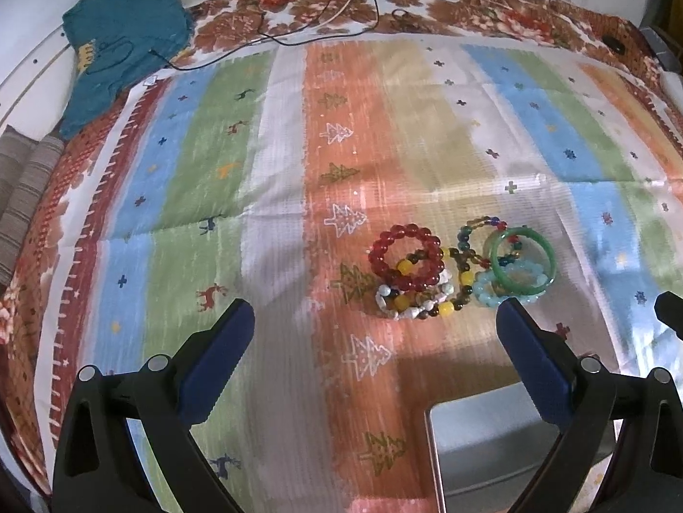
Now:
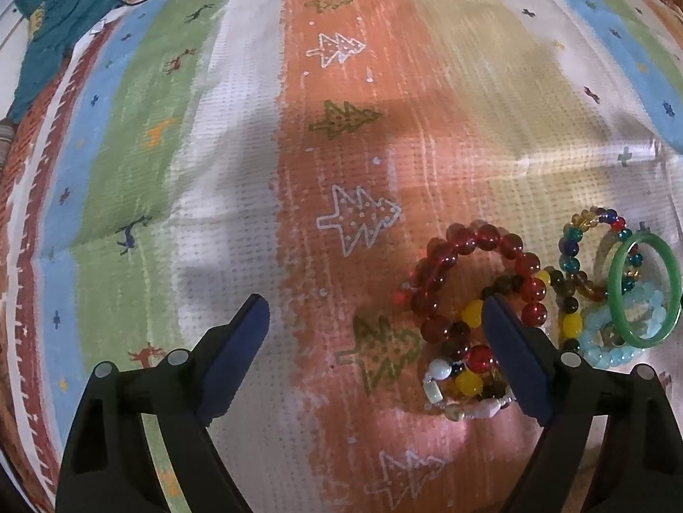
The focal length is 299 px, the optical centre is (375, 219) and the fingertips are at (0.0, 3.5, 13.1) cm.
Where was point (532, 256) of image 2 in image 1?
[436, 240]
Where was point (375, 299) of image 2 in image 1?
[351, 256]
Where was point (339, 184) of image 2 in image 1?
[336, 203]
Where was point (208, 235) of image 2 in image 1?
[265, 223]
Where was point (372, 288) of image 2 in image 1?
[350, 251]
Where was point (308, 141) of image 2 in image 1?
[320, 182]
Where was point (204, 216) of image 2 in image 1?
[263, 214]
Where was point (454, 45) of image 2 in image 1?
[404, 130]
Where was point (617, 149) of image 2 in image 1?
[503, 184]
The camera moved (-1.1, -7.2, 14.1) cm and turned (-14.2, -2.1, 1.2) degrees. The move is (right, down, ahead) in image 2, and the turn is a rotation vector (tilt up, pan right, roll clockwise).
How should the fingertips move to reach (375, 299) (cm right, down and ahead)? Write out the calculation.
Match in image 1: (351, 256)
Lens distortion: small
With the camera's turn undone = (351, 256) rotated by (14.2, 2.1, -1.2) degrees = (362, 182)
Parallax in y = 182 − 299 = -117 px
Pixels from centre = 182 − 219 = -37 px
Depth = (focal length × move down − pixels from centre × move ahead) ÷ parallax = (299 × (-7.2) − (-37) × 14.1) ÷ (-117) = (-2152.8 − (-521.7)) ÷ (-117) = -1631.1 ÷ (-117) = 13.9 cm
Right of the camera = (x − centre x) × depth ÷ focal length = (375 − 375) × 13.9 ÷ 299 = 0.0 cm
Down from the camera = (y − centre y) × depth ÷ focal length = (299 − 219) × 13.9 ÷ 299 = 3.7 cm
From the fingertips = (right, down, depth) − fingertips = (0.0, 3.7, 13.9) − (0.0, 3.5, 13.1) = (0.0, 0.2, 0.8) cm
If I closed now, would that point be between the fingertips? maybe
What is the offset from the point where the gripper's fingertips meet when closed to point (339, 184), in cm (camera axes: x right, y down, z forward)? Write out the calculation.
Match in image 1: (336, 203)
Lens distortion: small
With the camera's turn undone = (336, 203) rotated by (14.2, 2.1, -1.2) degrees = (345, 127)
Parallax in y = 127 − 184 = -57 px
Pixels from centre = 127 − 219 = -92 px
Depth = (focal length × move down − pixels from centre × move ahead) ÷ parallax = (299 × (-7.2) − (-92) × 14.1) ÷ (-57) = (-2152.8 − (-1297.2)) ÷ (-57) = -855.6 ÷ (-57) = 15.0 cm
Right of the camera = (x − centre x) × depth ÷ focal length = (339 − 375) × 15.0 ÷ 299 = -1.8 cm
Down from the camera = (y − centre y) × depth ÷ focal length = (184 − 219) × 15.0 ÷ 299 = -1.8 cm
From the fingertips = (right, down, depth) − fingertips = (-1.8, -1.8, 15.0) − (0.0, 3.5, 13.1) = (-1.8, -5.3, 1.9) cm
If I closed now, would that point be between the fingertips? no
